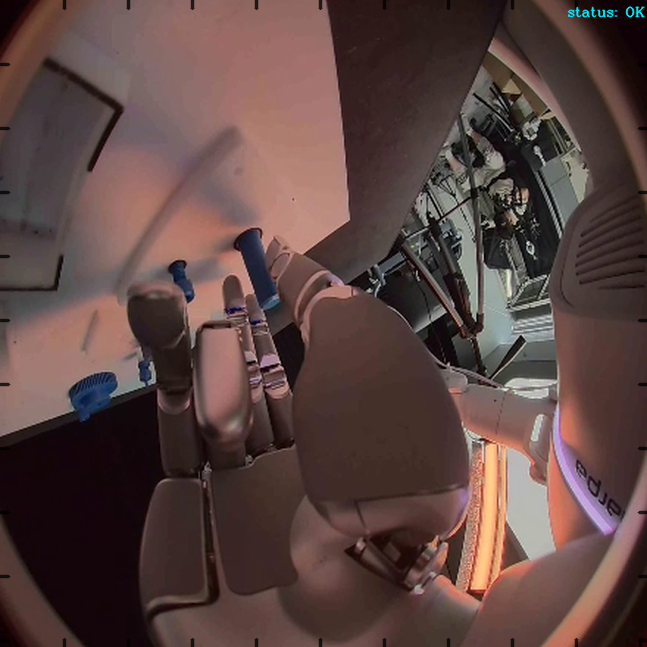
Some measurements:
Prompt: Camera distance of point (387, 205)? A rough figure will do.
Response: 25 centimeters

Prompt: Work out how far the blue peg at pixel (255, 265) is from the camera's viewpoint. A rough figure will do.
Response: 12 centimeters

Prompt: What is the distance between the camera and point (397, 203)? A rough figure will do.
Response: 27 centimeters

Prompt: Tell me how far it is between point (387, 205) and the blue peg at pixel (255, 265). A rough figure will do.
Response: 21 centimeters

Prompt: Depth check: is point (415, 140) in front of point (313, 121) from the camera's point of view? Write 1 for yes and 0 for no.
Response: 0

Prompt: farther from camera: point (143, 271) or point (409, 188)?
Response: point (409, 188)

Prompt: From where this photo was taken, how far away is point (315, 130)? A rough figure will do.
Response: 9 centimeters

